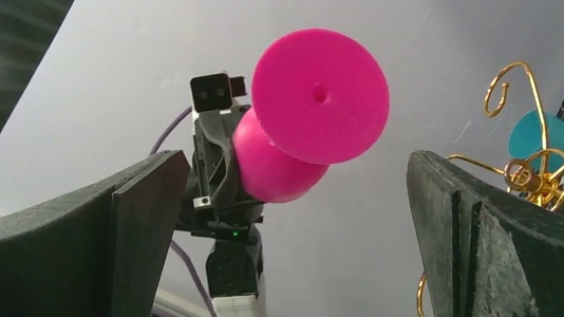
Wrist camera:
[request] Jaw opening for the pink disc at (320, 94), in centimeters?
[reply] About 7.1 cm
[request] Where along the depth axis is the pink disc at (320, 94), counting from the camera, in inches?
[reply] About 8.1 in
